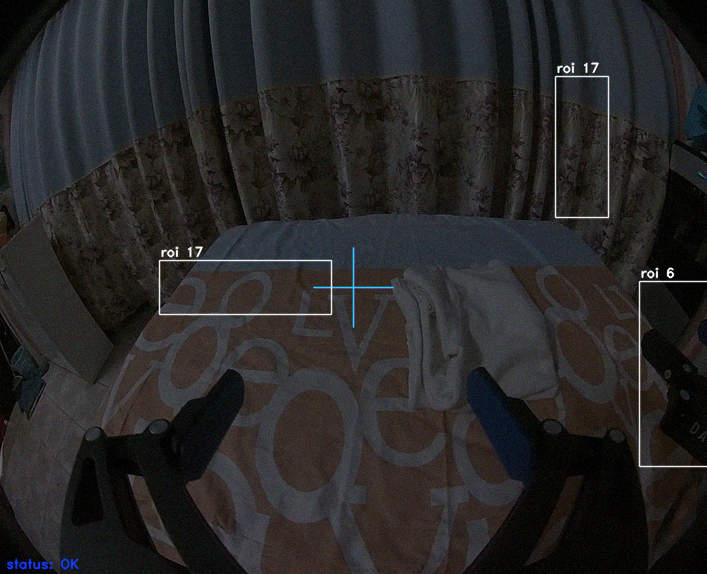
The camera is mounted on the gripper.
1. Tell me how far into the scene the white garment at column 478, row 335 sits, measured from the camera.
320mm
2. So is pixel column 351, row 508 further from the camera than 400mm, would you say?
no
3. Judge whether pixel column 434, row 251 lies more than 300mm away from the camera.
yes
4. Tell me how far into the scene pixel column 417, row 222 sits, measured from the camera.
664mm
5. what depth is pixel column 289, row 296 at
474mm
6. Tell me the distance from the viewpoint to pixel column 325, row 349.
373mm
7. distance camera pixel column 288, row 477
230mm
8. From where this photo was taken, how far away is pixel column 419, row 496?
205mm
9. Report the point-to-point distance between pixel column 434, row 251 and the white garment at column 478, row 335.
270mm
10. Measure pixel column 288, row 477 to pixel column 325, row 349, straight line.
185mm
